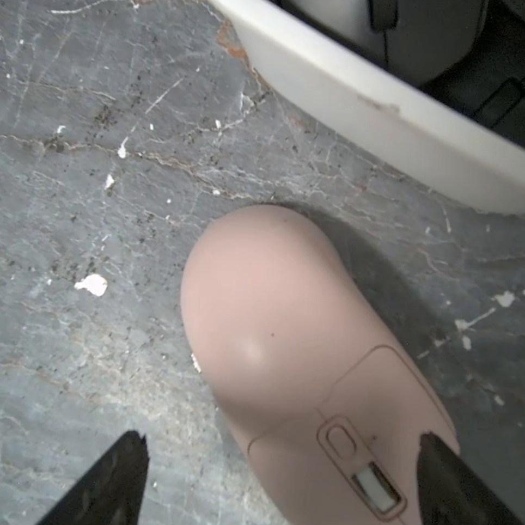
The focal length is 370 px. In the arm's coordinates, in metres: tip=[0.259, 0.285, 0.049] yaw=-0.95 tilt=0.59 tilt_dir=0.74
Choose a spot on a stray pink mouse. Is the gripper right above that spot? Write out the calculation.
Stray pink mouse: at (280, 354)
Going straight down, the gripper lands at: (288, 439)
Gap right in the image ≈ -0.002 m
Gap up in the image ≈ 0.021 m
Image right, in the arm's axes = (cos(yaw), sin(yaw)) = (cos(-0.95), sin(-0.95)) = (0.582, -0.813)
Image up, in the arm's axes = (-sin(yaw), cos(yaw)) = (0.813, 0.582)
Move = gap right * image right + gap up * image up = -0.002 * (0.582, -0.813) + 0.021 * (0.813, 0.582) = (0.016, 0.014) m
Goal = tip + move = (0.259, 0.285) + (0.016, 0.014) = (0.275, 0.299) m
Length of the move = sqrt(0.016^2 + 0.014^2) = 0.021 m
Lined up (within 0.02 m)? 0.021 >= 0.02, so no
